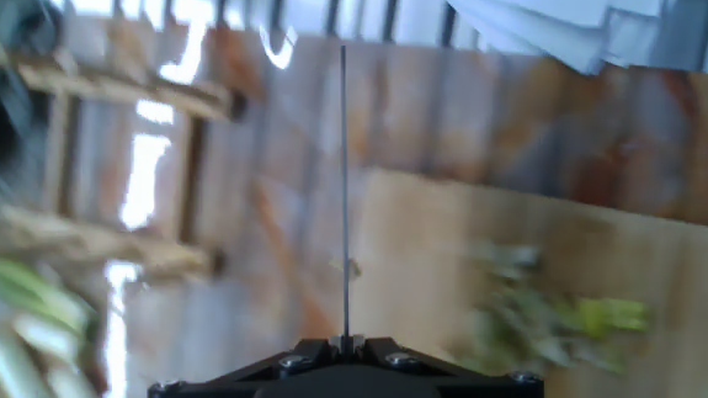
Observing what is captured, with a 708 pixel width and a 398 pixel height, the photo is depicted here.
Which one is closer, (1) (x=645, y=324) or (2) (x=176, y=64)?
(1) (x=645, y=324)

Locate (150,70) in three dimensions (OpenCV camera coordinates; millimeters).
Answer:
(-146, -92, 400)

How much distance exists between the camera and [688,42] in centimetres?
34.5

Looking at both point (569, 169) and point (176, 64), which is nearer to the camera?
point (569, 169)

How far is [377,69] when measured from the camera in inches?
14.77

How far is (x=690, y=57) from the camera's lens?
34.5 cm

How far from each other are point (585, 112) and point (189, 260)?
0.28 meters

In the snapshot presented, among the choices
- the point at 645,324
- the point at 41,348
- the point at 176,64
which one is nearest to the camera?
the point at 645,324

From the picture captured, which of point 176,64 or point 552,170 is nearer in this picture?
point 552,170

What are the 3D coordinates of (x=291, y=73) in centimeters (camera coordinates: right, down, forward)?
(-4.3, -8.7, 38.5)

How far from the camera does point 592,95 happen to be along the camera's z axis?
0.35 m

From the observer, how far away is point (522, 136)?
0.36 meters

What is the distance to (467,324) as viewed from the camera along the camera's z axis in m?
0.36

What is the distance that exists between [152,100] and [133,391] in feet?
0.70

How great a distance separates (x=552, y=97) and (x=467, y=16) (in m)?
0.08

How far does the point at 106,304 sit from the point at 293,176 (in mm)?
171

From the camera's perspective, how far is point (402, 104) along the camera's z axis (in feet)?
1.23

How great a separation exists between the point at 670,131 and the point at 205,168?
30.8cm

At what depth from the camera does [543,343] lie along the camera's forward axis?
0.35 m

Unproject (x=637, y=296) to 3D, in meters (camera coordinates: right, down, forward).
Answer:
(0.172, 0.059, 0.339)

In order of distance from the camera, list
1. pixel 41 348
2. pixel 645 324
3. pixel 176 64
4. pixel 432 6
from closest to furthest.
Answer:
pixel 645 324
pixel 432 6
pixel 176 64
pixel 41 348

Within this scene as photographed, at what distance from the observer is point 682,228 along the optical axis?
0.33 m

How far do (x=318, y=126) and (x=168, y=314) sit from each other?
0.575 ft
